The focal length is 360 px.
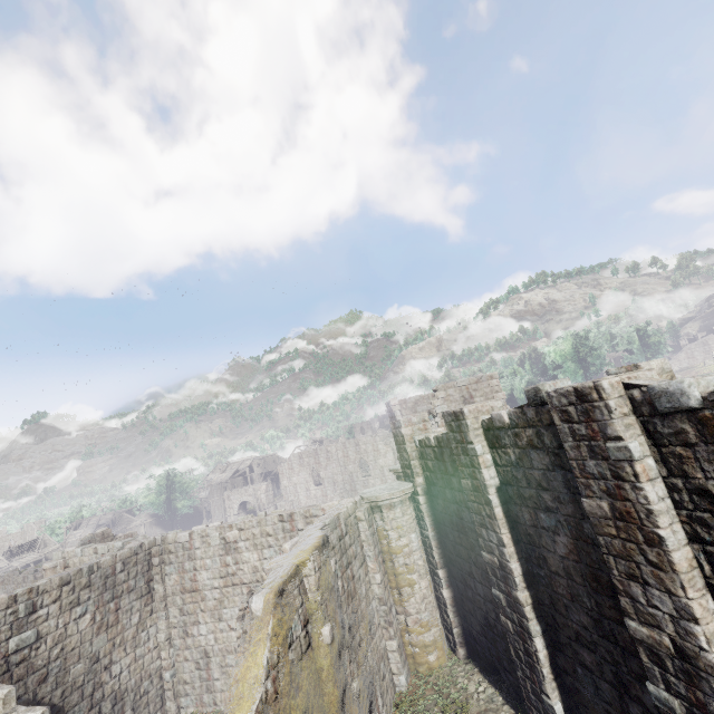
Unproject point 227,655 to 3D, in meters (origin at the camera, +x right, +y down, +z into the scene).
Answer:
(-5.22, 11.98, 14.34)

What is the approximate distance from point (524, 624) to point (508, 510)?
8.69ft

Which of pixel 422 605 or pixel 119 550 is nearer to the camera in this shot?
pixel 422 605

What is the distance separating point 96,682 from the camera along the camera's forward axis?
40.8 feet

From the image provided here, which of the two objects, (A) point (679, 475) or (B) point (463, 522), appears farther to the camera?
(B) point (463, 522)

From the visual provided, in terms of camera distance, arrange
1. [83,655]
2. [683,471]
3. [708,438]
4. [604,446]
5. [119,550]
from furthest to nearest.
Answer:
1. [119,550]
2. [83,655]
3. [604,446]
4. [683,471]
5. [708,438]

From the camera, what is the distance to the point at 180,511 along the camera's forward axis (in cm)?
6944

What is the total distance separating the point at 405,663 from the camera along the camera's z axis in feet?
41.5

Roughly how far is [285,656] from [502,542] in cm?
570

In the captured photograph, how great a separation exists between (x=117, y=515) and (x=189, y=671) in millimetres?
82250

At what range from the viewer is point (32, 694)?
10.8m

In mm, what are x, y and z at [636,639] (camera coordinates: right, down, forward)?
(4731, 4787, 6043)

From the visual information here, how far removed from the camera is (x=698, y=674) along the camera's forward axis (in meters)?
5.20

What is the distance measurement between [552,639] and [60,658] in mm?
14957

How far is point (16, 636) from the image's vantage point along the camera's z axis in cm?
1070

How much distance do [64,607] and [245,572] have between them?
5.91 metres

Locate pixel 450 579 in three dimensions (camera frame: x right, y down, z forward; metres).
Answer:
(3.47, 8.28, 13.29)

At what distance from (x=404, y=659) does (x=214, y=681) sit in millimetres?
7894

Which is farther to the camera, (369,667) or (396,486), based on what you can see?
(396,486)

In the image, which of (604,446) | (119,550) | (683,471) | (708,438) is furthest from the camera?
(119,550)

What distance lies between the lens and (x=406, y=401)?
26.6 meters

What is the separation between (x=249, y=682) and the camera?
20.5 ft

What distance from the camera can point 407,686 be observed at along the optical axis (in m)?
12.2
